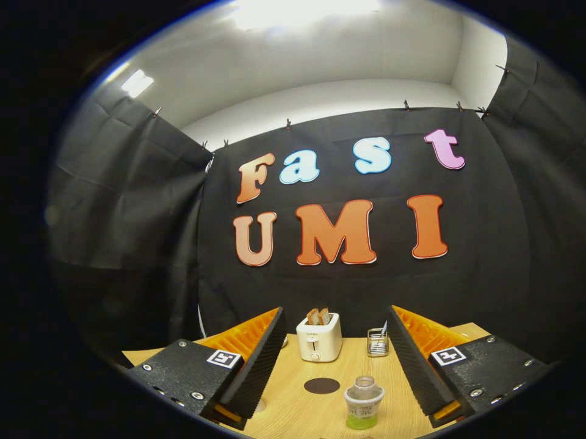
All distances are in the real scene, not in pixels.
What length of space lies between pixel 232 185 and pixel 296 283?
0.80 m

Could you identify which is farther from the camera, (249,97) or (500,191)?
(249,97)

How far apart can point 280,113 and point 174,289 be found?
1.92 m

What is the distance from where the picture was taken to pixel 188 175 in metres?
1.32

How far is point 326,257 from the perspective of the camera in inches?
31.27

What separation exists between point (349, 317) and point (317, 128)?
1168 millimetres

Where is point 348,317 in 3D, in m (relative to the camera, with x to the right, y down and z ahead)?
(0.204, 0.458, 0.695)

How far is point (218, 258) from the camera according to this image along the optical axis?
3.637 feet

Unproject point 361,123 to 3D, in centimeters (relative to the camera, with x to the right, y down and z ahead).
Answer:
(35.8, -63.9, 97.5)

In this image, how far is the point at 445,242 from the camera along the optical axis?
1.993ft

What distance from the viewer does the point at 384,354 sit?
16.99 inches

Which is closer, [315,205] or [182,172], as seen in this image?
[315,205]

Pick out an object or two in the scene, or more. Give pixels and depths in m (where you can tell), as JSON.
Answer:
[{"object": "tabletop", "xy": [307, 412]}, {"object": "caddy", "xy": [376, 342], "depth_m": 0.482}, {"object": "bottle", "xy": [363, 403]}, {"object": "toaster", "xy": [319, 339], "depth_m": 0.483}, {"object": "booth wall", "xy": [489, 243], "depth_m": 0.507}, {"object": "coaster", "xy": [322, 385]}]

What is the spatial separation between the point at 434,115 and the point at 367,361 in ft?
4.56

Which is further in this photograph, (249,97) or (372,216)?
(249,97)

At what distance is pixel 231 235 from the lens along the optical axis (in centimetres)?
110.4

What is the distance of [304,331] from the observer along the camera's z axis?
0.50 metres

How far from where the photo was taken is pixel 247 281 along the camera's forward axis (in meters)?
0.98
